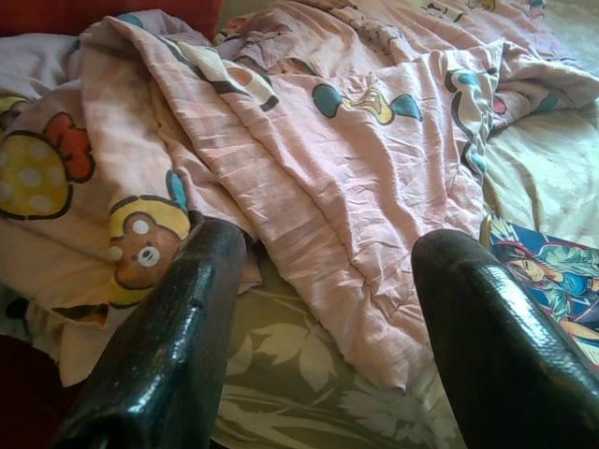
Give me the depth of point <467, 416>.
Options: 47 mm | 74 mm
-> 74 mm
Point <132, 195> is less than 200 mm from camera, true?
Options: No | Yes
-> No
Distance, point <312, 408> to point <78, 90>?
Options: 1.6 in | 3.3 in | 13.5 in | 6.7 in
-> 13.5 in
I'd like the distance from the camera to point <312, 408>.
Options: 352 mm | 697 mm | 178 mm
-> 352 mm
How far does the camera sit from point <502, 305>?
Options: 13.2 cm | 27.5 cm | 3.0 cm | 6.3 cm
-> 6.3 cm
